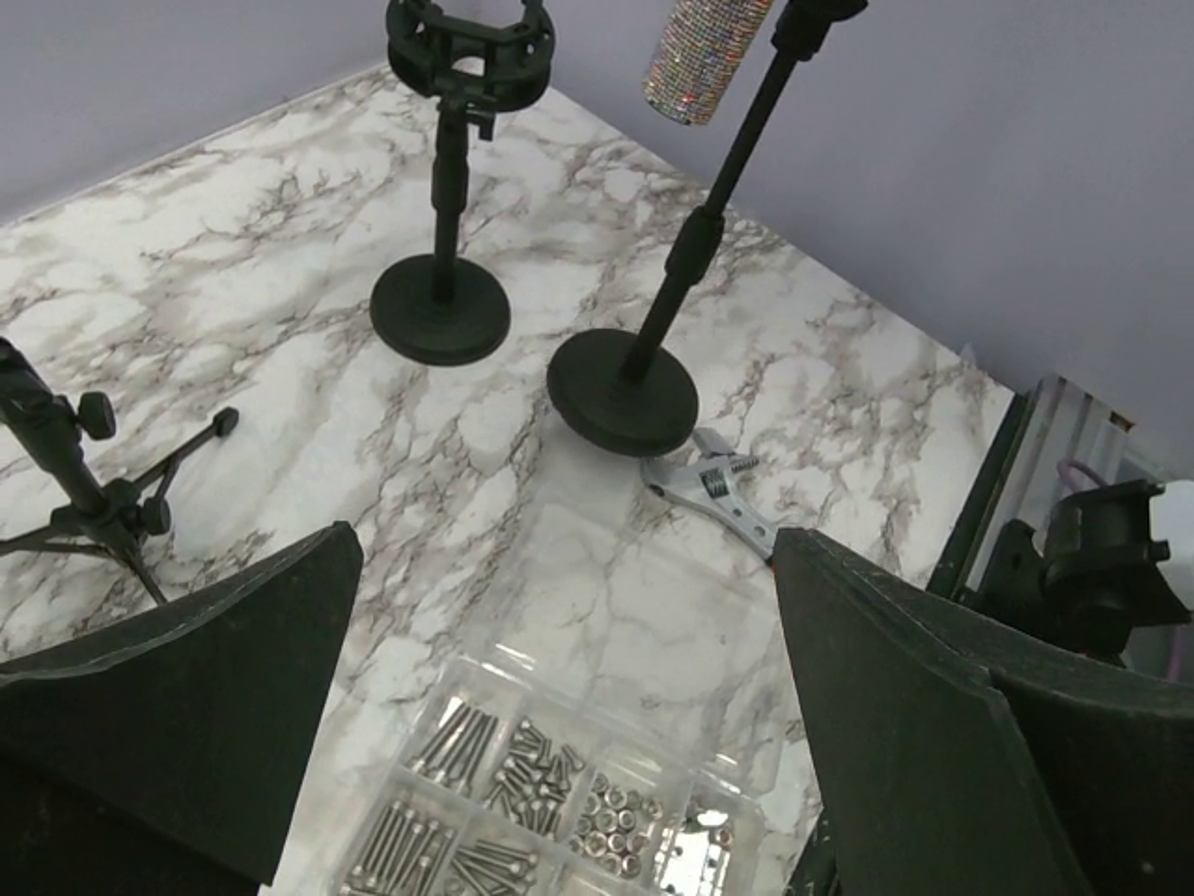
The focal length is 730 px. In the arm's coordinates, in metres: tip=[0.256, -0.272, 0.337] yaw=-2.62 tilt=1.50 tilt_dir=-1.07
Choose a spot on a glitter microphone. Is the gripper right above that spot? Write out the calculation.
Glitter microphone: pixel (702, 47)
Where the gripper would land: (465, 818)
Offset right in the image ≈ 0.057 m
Offset up in the image ≈ 0.270 m
Image right, in the arm's axes = (cos(yaw), sin(yaw)) = (cos(-2.62), sin(-2.62)) = (-0.867, -0.498)
Image up, in the arm's axes = (-sin(yaw), cos(yaw)) = (0.498, -0.867)
Move = offset right × image right + offset up × image up = 0.057 × (-0.867, -0.498) + 0.270 × (0.498, -0.867) = (0.085, -0.262) m
Goal = tip + move = (0.256, -0.272) + (0.085, -0.262) = (0.341, -0.534) m
Length of the move = √(0.085² + (-0.262)²) = 0.275 m
Lined up (within 0.02 m)? 0.275 ≥ 0.02, so no
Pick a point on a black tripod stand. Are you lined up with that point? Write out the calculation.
Black tripod stand: pixel (109, 514)
Where the gripper would land: (465, 818)
Offset right in the image ≈ -0.200 m
Offset up in the image ≈ 0.123 m
Image right, in the arm's axes = (cos(yaw), sin(yaw)) = (cos(-2.62), sin(-2.62)) = (-0.867, -0.498)
Image up, in the arm's axes = (-sin(yaw), cos(yaw)) = (0.498, -0.867)
Move = offset right × image right + offset up × image up = -0.200 × (-0.867, -0.498) + 0.123 × (0.498, -0.867) = (0.235, -0.007) m
Goal = tip + move = (0.256, -0.272) + (0.235, -0.007) = (0.491, -0.279) m
Length of the move = √(0.235² + (-0.007)²) = 0.235 m
Lined up (within 0.02 m)? 0.235 ≥ 0.02, so no
